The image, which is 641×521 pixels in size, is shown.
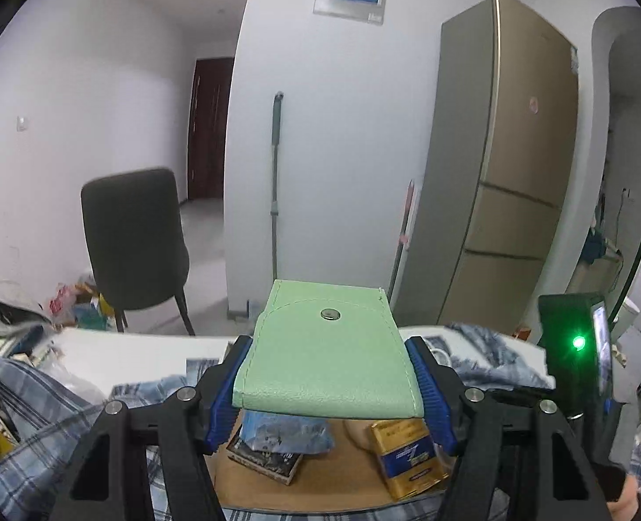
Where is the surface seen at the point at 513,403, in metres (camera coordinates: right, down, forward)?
(0.148, 0.109, 0.147)

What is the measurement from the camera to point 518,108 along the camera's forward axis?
0.638 meters

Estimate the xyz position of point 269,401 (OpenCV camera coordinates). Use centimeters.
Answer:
(-1.8, 4.8, 8.3)

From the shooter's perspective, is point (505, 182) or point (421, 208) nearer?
point (505, 182)

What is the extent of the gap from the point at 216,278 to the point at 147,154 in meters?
1.713

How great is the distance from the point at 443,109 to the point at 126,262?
56.66 inches

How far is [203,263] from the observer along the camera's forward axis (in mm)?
2147

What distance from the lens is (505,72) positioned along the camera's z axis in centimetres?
58.2

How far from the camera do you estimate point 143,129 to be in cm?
212.3

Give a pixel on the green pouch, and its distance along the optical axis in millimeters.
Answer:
(325, 359), 102 millimeters

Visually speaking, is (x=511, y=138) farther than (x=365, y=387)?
Yes

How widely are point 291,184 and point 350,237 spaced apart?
1.291 feet

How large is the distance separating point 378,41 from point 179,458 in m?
1.421

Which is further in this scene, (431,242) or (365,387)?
(431,242)

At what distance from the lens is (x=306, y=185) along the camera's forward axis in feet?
4.028

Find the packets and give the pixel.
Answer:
(282, 444)

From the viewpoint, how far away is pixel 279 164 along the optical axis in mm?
1173

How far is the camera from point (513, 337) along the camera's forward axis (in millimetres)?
1156

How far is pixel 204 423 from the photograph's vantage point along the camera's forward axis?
6.3cm
